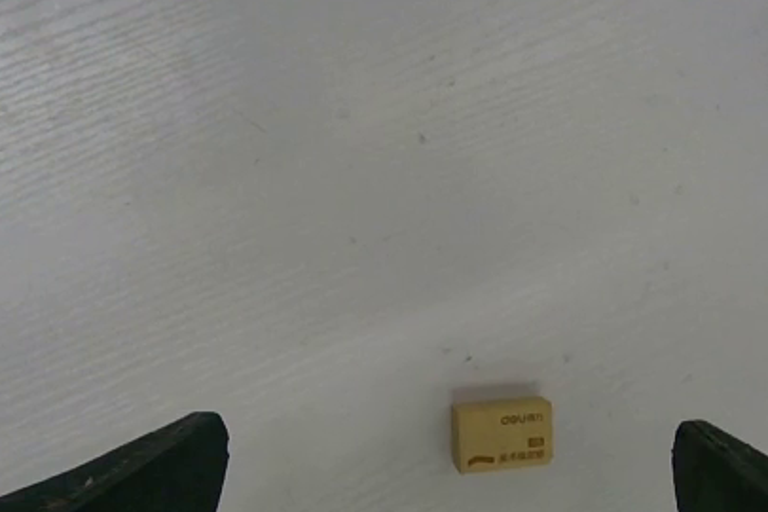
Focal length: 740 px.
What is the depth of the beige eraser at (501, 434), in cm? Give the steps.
Real size ~ 3.4 cm
Edge pixels: (451, 439), (551, 430)
Apparent size = sqrt((551 - 451)**2 + (439 - 430)**2) = 100 px
Depth = focal length * real size / apparent size = 740 * 3.4 / 100 = 25.2 cm
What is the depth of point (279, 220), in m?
0.23
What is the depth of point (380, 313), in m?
0.24
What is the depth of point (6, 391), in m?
0.22
